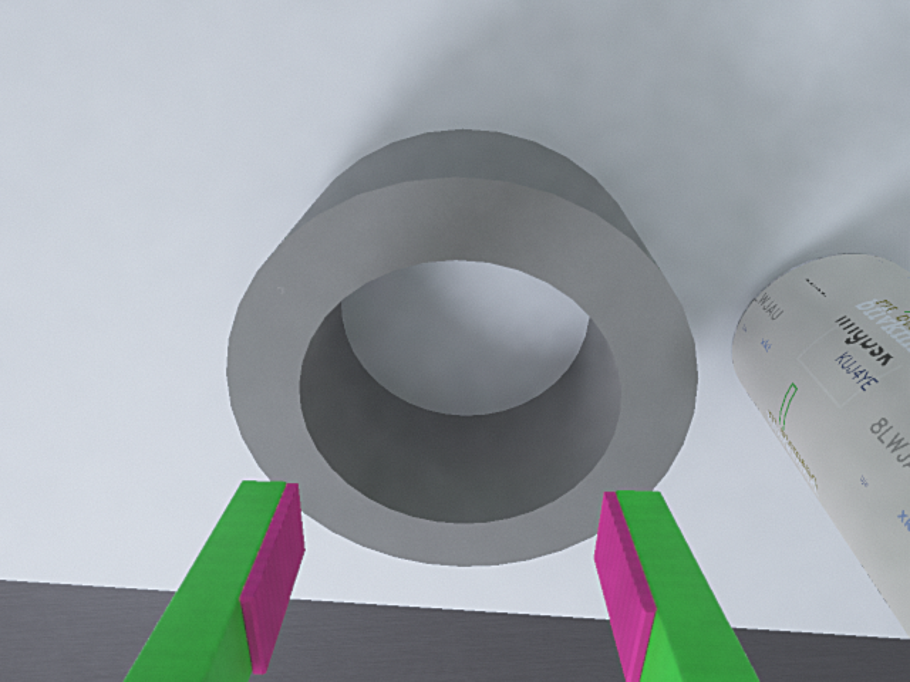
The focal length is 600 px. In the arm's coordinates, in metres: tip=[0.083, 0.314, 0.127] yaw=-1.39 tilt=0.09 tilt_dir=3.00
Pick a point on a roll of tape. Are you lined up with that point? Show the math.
Roll of tape: pixel (438, 459)
Spot straight below the gripper: (462, 327)
Gap right in the image ≈ -0.005 m
Gap up in the image ≈ -0.034 m
Image right, in the arm's axes = (cos(yaw), sin(yaw)) = (cos(-1.39), sin(-1.39)) = (0.180, -0.984)
Image up, in the arm's axes = (-sin(yaw), cos(yaw)) = (0.984, 0.180)
Move = gap right × image right + gap up × image up = -0.005 × (0.180, -0.984) + (-0.034) × (0.984, 0.180) = (-0.034, -0.001) m
New position = tip + move = (0.083, 0.314) + (-0.034, -0.001) = (0.049, 0.313) m
Length of the move = √((-0.034)² + (-0.001)²) = 0.034 m
Lined up (within 0.02 m)? 0.034 ≥ 0.02, so no
